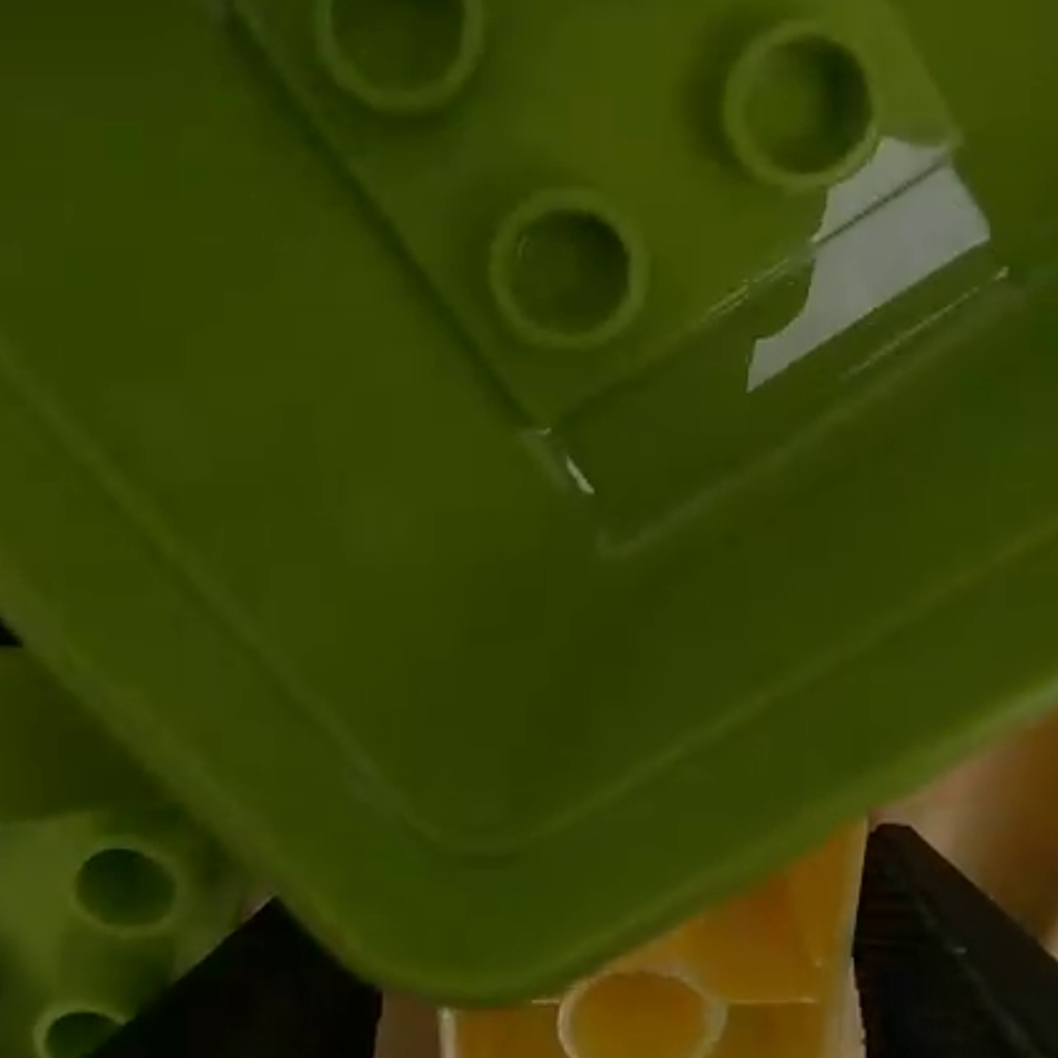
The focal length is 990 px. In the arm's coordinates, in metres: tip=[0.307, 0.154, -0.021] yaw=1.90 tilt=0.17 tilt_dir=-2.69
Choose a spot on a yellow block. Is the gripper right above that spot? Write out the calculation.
Yellow block: pixel (638, 1029)
Going straight down, the gripper lands at: (613, 890)
Gap right in the image ≈ 0.002 m
Gap up in the image ≈ -0.003 m
Image right, in the arm's axes = (cos(yaw), sin(yaw)) = (cos(1.90), sin(1.90)) = (-0.323, 0.946)
Image up, in the arm's axes = (-sin(yaw), cos(yaw)) = (-0.946, -0.323)
Move = gap right × image right + gap up × image up = 0.002 × (-0.323, 0.946) + (-0.003) × (-0.946, -0.323) = (0.002, 0.003) m
Target = tip + move = (0.307, 0.154) + (0.002, 0.003) = (0.309, 0.157) m
Length of the move = √(0.002² + 0.003²) = 0.004 m
Lined up (within 0.02 m)? 0.004 < 0.02, so yes
